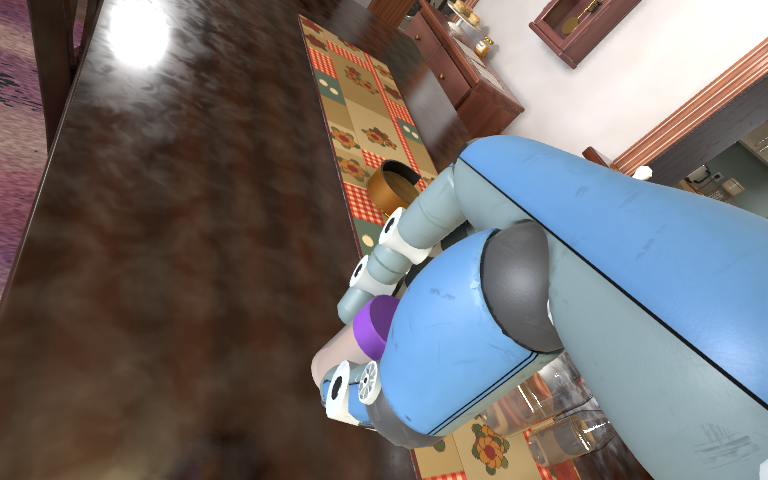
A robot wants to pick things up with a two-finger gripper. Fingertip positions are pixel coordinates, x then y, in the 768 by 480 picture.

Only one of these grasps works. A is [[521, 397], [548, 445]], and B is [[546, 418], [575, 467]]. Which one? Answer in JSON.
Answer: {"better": "B", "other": "finger_hits_object"}

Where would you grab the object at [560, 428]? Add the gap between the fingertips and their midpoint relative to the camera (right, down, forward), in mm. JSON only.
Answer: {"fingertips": [[548, 414], [576, 468]], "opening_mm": 62, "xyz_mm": [215, 243, 491]}

